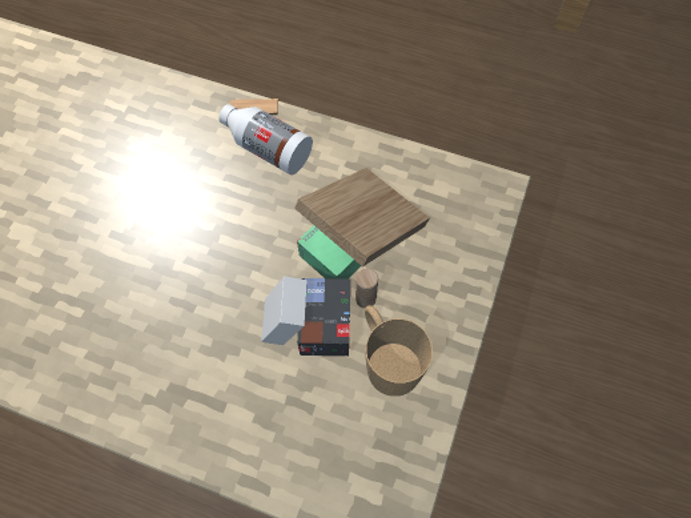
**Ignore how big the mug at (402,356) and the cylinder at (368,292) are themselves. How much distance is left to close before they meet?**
approximately 1.6cm

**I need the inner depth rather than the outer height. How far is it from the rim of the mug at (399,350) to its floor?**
approximately 8.2cm

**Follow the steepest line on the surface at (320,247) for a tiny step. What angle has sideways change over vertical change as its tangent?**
approximately 90 degrees

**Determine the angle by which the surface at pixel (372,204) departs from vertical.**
approximately 60 degrees

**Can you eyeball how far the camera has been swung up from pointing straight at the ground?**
approximately 25 degrees

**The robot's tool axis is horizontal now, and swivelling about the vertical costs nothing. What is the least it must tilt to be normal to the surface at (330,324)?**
approximately 90 degrees

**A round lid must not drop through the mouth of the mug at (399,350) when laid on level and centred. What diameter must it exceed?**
approximately 7.4cm

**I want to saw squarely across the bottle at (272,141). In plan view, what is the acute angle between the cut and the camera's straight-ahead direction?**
approximately 33 degrees

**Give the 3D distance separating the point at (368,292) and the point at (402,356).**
approximately 9.7cm

